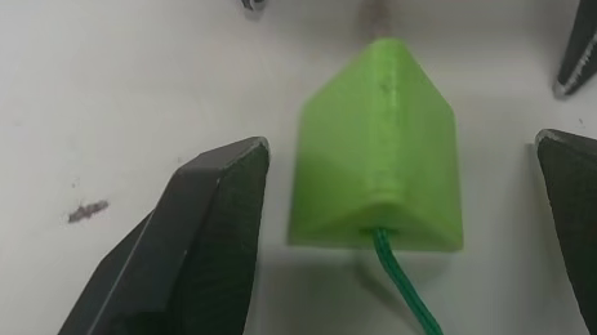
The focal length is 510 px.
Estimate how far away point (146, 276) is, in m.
0.058
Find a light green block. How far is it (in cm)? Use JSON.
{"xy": [379, 172], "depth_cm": 7.6}
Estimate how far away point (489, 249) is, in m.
0.095
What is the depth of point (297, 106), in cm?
10.9
